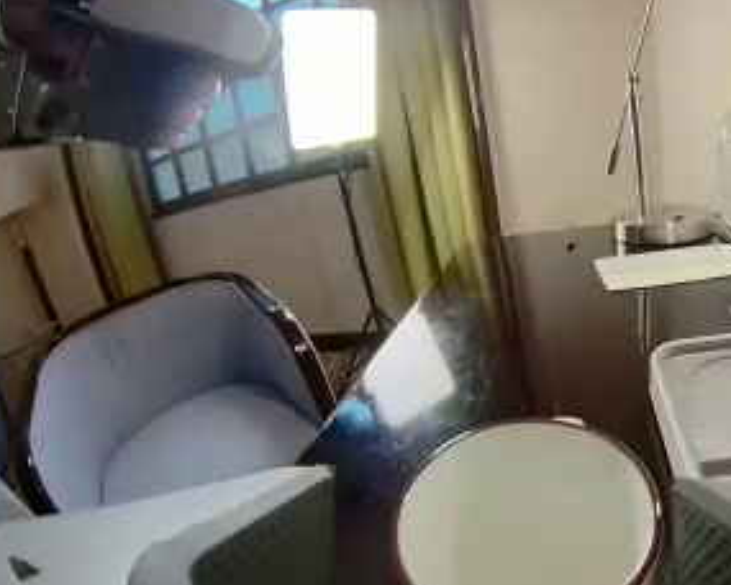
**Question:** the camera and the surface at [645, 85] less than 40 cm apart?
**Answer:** No

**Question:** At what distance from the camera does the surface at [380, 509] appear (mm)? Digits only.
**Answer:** 229

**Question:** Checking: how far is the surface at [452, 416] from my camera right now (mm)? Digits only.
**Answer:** 289

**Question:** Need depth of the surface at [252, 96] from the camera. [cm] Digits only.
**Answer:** 182.8

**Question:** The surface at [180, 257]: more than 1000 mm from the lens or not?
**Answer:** Yes

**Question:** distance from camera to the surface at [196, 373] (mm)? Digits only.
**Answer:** 1248

